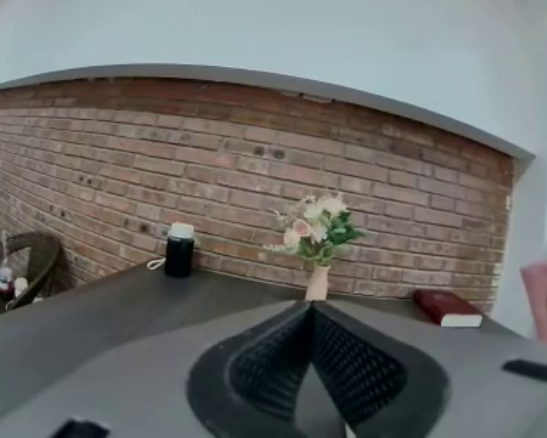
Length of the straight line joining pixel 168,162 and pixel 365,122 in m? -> 0.751 m.
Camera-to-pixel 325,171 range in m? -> 0.715 m.
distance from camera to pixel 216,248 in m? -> 0.768 m.
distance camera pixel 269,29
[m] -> 0.563 m.
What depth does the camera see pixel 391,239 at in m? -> 0.706 m.
